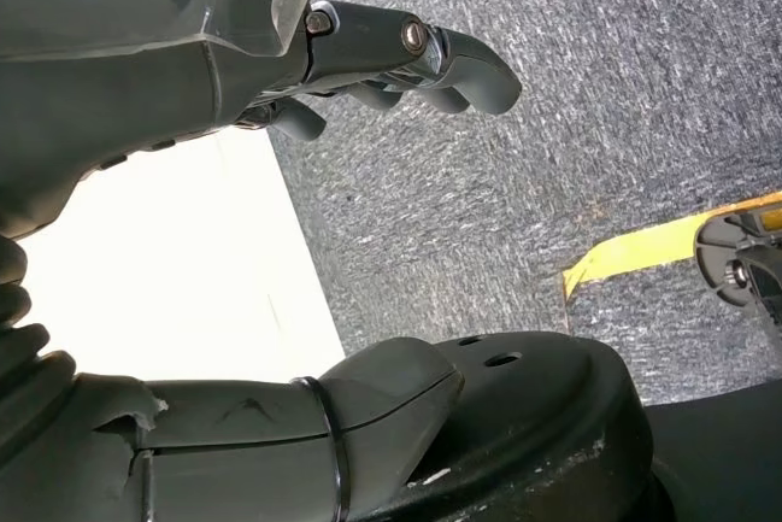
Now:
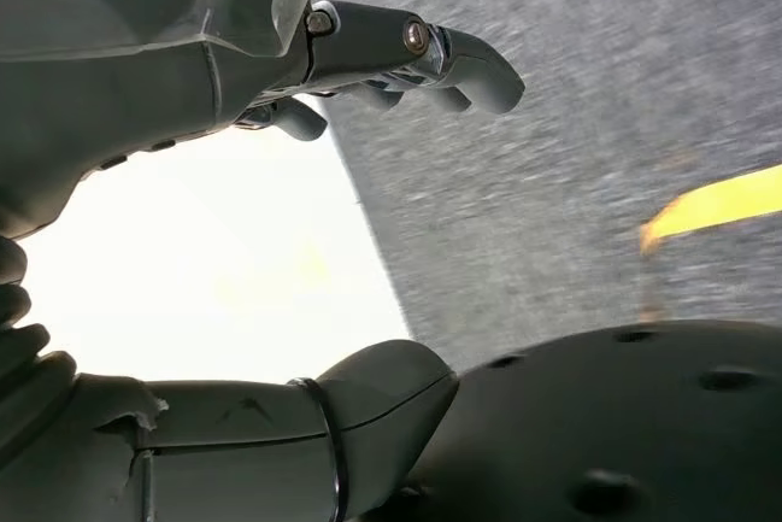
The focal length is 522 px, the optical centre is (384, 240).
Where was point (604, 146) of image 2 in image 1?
[533, 198]
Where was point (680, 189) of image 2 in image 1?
[596, 239]
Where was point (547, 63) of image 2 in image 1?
[485, 121]
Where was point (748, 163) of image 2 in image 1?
[650, 218]
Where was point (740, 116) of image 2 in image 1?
[644, 176]
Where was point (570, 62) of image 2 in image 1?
[504, 122]
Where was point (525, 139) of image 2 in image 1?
[465, 189]
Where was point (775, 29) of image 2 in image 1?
[668, 105]
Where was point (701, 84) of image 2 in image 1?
[612, 148]
